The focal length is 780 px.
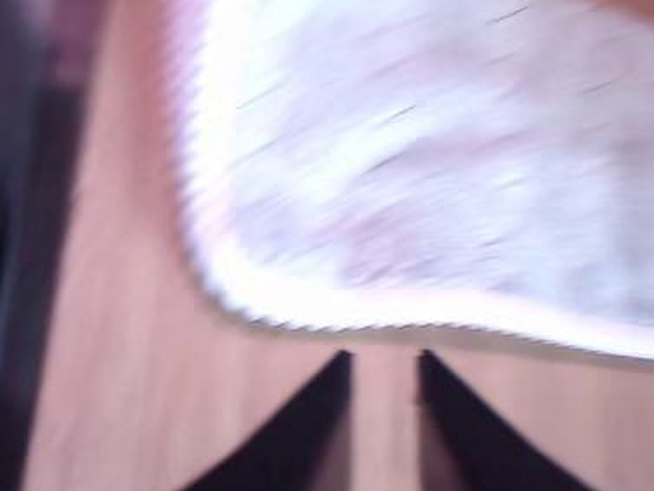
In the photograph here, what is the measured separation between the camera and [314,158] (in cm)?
23.1

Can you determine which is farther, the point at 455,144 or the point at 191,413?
the point at 455,144

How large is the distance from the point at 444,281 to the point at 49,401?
0.365 feet

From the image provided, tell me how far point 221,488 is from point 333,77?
0.173 m

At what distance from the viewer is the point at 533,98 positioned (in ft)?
0.883

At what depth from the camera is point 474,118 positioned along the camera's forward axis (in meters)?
0.256

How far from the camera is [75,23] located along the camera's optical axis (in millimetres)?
217

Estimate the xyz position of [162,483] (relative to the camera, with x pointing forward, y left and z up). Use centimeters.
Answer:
(19.5, 3.9, -5.7)

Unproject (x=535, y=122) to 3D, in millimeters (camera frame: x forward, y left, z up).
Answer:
(266, -72, 43)

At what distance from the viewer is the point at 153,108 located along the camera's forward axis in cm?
21.9

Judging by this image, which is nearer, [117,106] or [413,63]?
[117,106]

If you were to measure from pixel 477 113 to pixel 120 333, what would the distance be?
134mm

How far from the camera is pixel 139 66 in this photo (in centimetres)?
22.1

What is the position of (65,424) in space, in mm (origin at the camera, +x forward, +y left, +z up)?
(190, 61, -42)

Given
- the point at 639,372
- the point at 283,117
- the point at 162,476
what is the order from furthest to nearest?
the point at 639,372, the point at 283,117, the point at 162,476

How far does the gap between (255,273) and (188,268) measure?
0.77 inches

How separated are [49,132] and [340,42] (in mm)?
92

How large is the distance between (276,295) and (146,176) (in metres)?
0.048

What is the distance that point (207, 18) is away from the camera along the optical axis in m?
0.234

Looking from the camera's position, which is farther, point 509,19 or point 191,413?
point 509,19

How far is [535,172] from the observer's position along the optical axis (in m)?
0.261

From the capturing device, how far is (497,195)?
252mm

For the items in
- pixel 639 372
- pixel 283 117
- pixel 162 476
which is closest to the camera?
pixel 162 476
